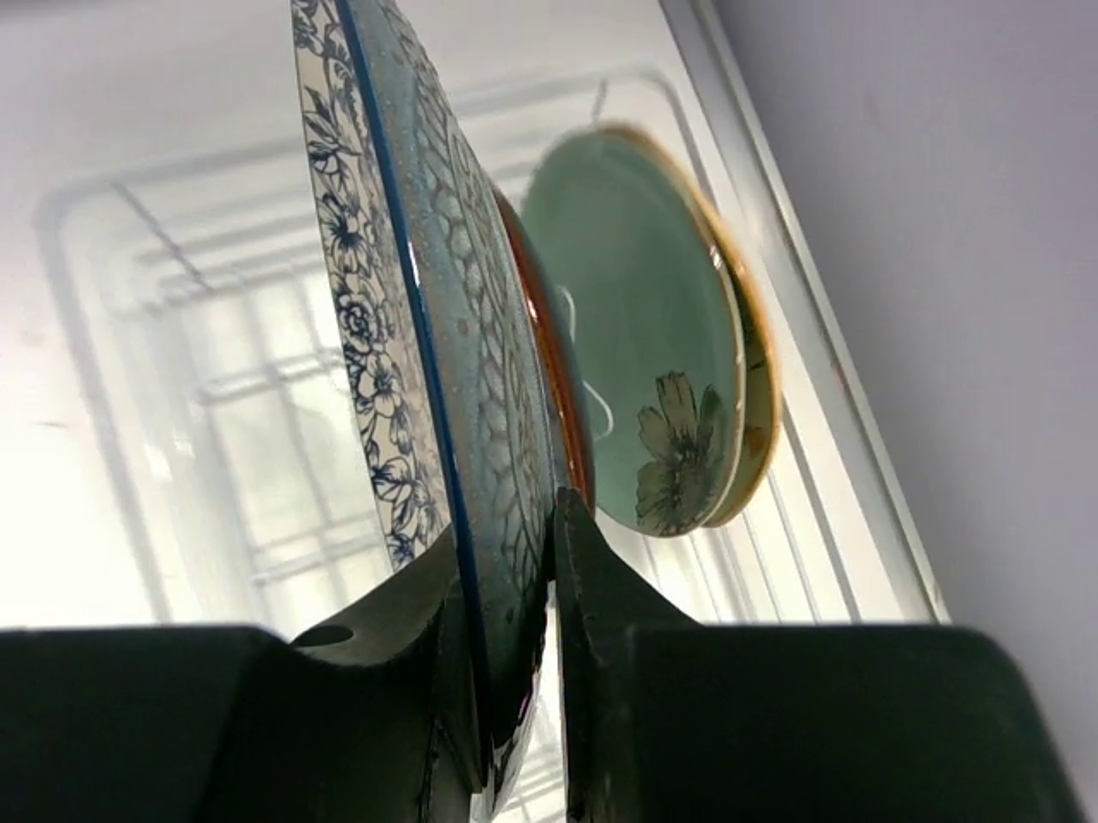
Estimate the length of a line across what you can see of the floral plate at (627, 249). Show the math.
True size ≈ 17.7 cm
Opposite edges: (594, 131), (700, 525)
Size in the image = √((700 − 594)² + (525 − 131)²) = 408 px
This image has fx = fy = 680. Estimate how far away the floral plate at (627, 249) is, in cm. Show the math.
Distance = focal length × true size ÷ size in the image = 680 × 17.7 ÷ 408 = 29.5 cm
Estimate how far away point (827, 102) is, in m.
0.43
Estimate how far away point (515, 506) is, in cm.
11.5
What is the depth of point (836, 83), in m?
0.42
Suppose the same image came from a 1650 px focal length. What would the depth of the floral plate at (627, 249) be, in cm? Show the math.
Distance = focal length × true size ÷ size in the image = 1650 × 17.7 ÷ 408 = 71.6 cm
